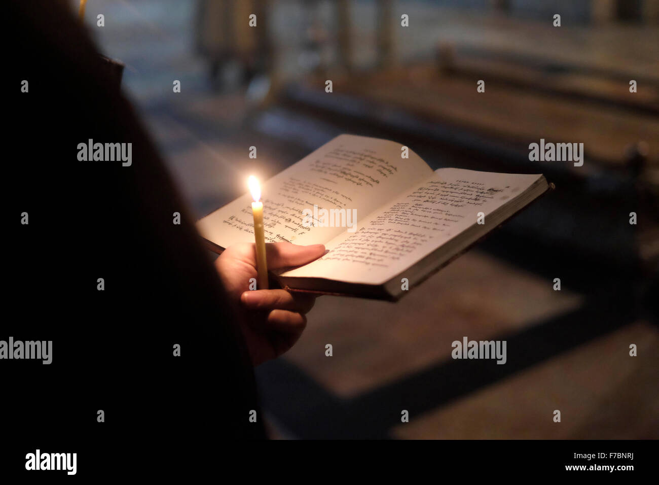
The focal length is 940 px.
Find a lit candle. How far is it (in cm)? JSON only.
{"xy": [259, 235], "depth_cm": 73.5}
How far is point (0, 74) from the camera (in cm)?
53.7
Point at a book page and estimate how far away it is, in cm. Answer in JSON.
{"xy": [414, 226], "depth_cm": 74.2}
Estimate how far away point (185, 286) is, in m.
0.584
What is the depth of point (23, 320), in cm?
57.2
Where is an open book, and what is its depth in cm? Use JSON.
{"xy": [373, 216], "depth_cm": 79.7}
